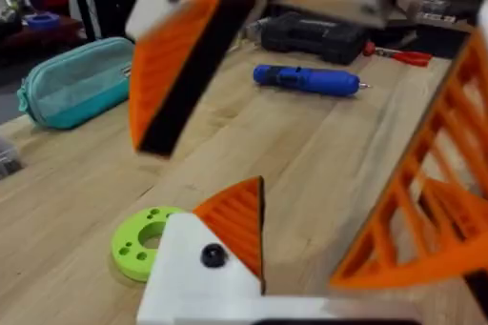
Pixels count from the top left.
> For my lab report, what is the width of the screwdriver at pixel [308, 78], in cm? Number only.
4.5
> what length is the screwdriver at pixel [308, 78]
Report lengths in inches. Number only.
8.2
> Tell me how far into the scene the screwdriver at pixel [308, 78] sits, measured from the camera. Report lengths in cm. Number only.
65.7
